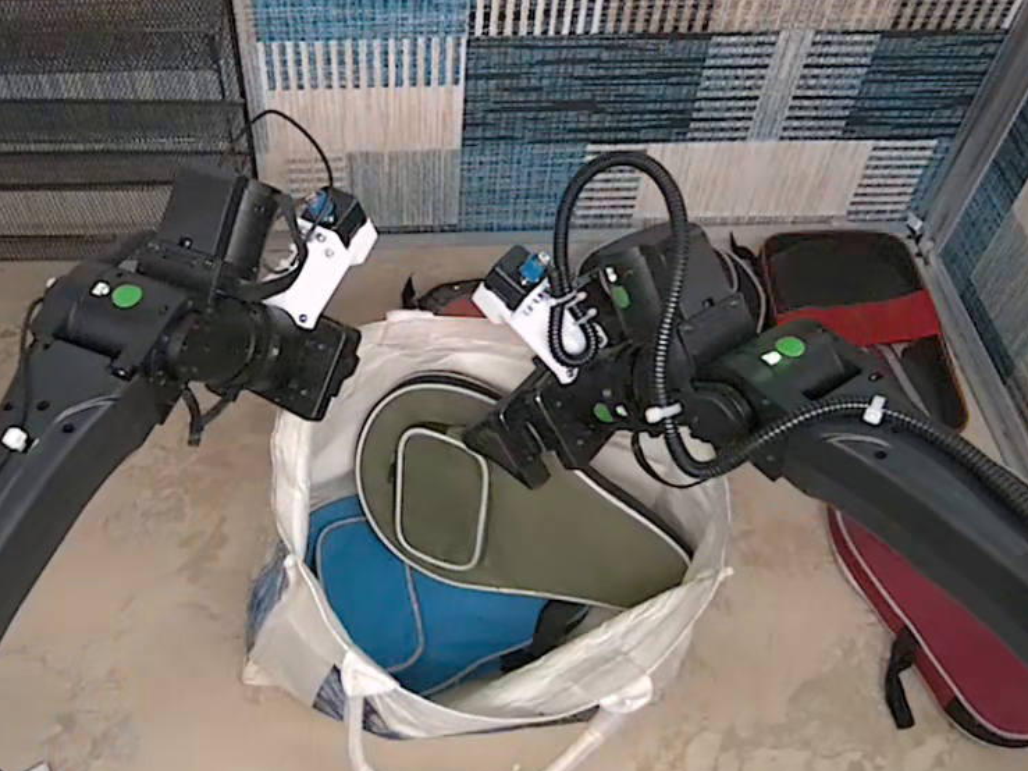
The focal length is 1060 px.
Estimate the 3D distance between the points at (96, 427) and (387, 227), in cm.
78.1
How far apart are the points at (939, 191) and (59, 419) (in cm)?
108.4
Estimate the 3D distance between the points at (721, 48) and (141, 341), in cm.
79.0
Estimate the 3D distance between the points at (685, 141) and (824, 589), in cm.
50.5
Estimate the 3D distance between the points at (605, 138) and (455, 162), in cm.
16.9
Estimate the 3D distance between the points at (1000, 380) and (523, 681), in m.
0.74
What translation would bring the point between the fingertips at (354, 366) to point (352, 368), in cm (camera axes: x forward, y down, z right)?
-1.2, 0.1, -0.1
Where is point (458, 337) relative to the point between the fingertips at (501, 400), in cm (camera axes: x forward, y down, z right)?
0.2, -4.8, -3.3
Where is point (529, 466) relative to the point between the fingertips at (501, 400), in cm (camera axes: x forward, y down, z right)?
-9.6, 4.0, 0.9
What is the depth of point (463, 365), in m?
0.85
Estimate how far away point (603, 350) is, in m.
0.71
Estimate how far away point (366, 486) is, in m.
0.90
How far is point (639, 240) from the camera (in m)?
0.65
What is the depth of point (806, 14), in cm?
105.9
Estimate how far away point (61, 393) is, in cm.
51.7
